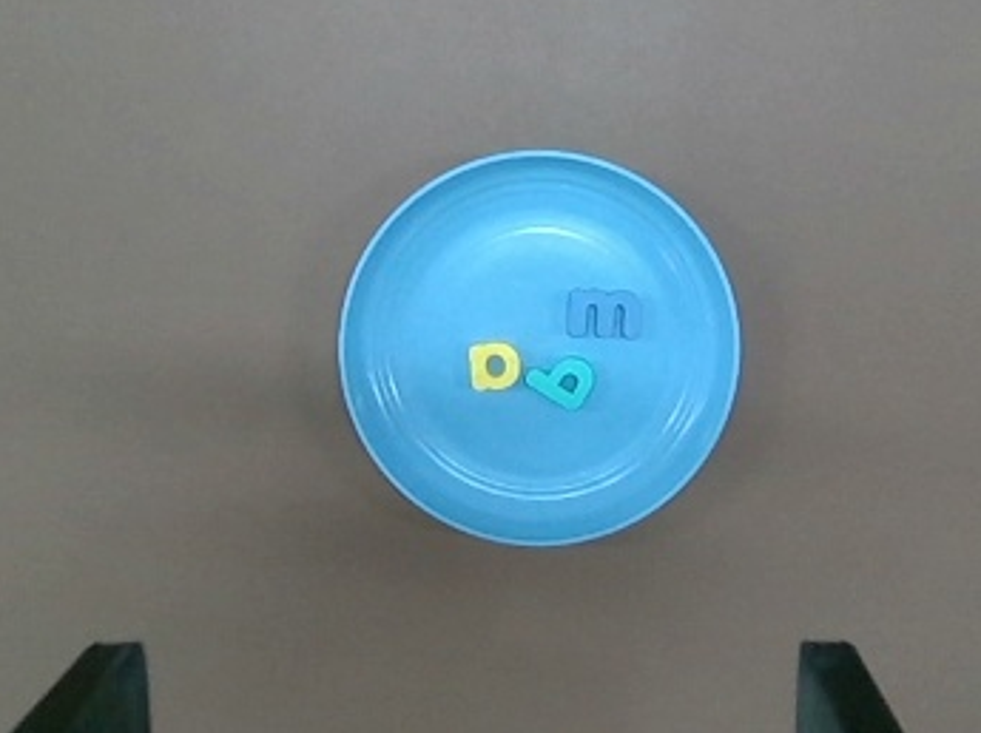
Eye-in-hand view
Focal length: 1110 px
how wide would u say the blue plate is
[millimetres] 197 millimetres
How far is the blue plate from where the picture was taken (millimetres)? 562 millimetres
